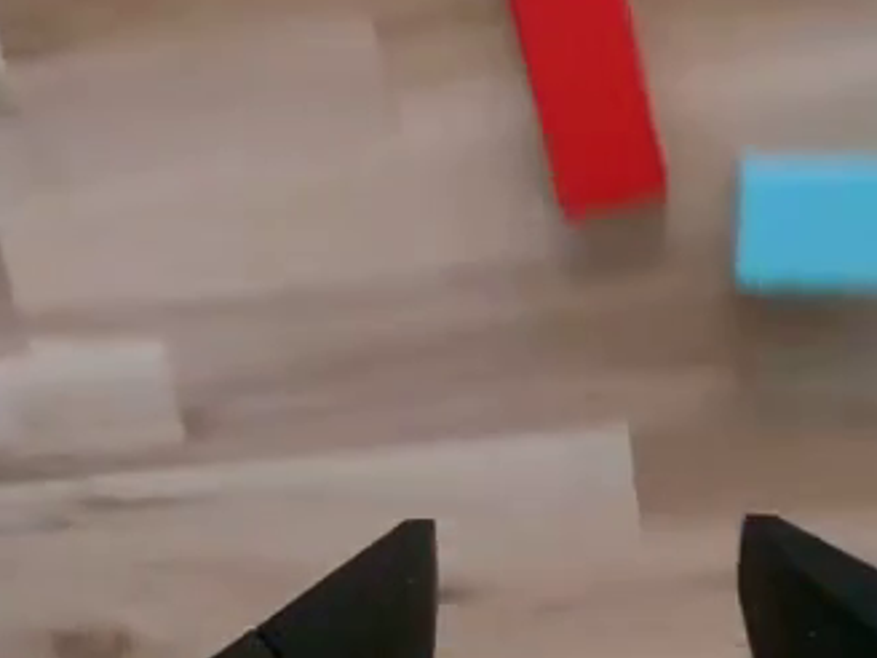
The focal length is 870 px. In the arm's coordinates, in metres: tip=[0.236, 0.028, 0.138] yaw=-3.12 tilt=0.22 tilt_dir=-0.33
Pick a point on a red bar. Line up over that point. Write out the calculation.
Red bar: at (584, 54)
Where the gripper would land: (662, 323)
Gap right in the picture ~ -0.022 m
Gap up in the picture ~ 0.073 m
Picture right, in the arm's axes = (cos(yaw), sin(yaw)) = (cos(-3.12), sin(-3.12)) = (-1.000, -0.022)
Picture up, in the arm's axes = (-sin(yaw), cos(yaw)) = (0.022, -1.000)
Move = gap right * picture right + gap up * picture up = -0.022 * (-1.000, -0.022) + 0.073 * (0.022, -1.000) = (0.024, -0.073) m
New position = tip + move = (0.236, 0.028) + (0.024, -0.073) = (0.260, -0.045) m
Distance to move = sqrt(0.024**2 + (-0.073)**2) = 0.077 m
Lined up before the move (within 0.02 m)? 0.077 >= 0.02, so no
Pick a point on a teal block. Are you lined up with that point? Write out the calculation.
Teal block: at (870, 223)
Where the gripper would land: (662, 323)
Gap right in the picture ~ 0.050 m
Gap up in the picture ~ 0.032 m
Picture right, in the arm's axes = (cos(yaw), sin(yaw)) = (cos(-3.12), sin(-3.12)) = (-1.000, -0.022)
Picture up, in the arm's axes = (-sin(yaw), cos(yaw)) = (0.022, -1.000)
Move = gap right * picture right + gap up * picture up = 0.050 * (-1.000, -0.022) + 0.032 * (0.022, -1.000) = (-0.049, -0.033) m
New position = tip + move = (0.236, 0.028) + (-0.049, -0.033) = (0.187, -0.005) m
Distance to move = sqrt((-0.049)**2 + (-0.033)**2) = 0.059 m
Lined up (within 0.02 m)? 0.059 >= 0.02, so no
